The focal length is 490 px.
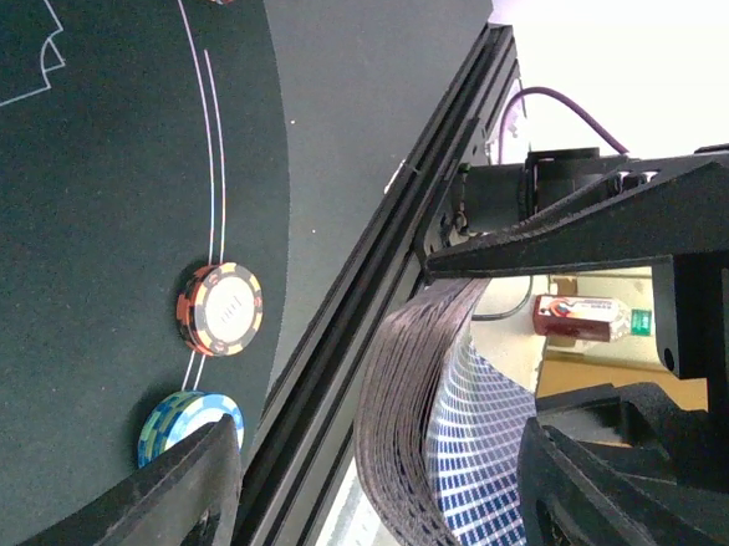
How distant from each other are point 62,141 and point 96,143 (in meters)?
0.011

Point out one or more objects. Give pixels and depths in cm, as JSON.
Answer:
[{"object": "black frame rail", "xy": [351, 340], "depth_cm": 32.0}]

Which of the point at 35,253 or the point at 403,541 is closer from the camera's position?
the point at 403,541

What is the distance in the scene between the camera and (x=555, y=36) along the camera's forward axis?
61.0 cm

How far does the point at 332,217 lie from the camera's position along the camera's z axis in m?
0.299

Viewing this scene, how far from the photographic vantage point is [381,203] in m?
0.357

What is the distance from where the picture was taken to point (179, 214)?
201 millimetres

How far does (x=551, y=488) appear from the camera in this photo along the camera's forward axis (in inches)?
3.16

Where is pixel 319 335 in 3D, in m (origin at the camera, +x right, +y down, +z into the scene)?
(-0.028, 0.038, 0.302)

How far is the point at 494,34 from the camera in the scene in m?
0.613

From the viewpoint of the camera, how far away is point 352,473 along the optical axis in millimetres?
323

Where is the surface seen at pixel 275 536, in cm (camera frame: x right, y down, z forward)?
(-4.8, 14.3, 26.3)

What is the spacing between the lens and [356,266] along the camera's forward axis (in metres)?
0.346

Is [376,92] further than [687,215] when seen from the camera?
Yes

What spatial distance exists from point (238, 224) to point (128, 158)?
59 mm

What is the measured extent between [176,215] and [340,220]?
0.403 feet

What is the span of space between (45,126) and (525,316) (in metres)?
0.697

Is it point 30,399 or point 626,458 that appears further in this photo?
point 30,399
